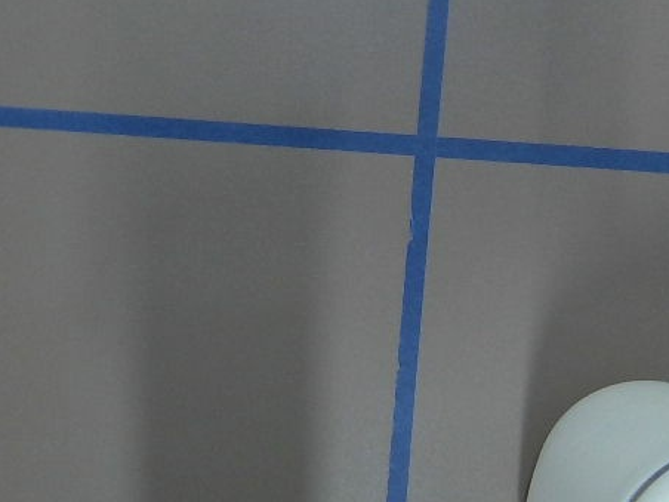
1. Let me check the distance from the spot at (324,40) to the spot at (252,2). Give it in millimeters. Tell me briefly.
Just about 40mm.
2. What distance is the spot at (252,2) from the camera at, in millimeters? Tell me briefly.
Approximately 342mm.
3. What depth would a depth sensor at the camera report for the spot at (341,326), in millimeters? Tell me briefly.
It's 341mm away.
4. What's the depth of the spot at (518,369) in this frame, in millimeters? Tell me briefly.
332mm or so.
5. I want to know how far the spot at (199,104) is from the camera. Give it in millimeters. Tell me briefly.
346mm.
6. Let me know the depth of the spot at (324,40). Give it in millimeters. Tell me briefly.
339mm or so.
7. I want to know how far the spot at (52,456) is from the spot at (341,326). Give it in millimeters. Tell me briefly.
Best guess: 164mm.
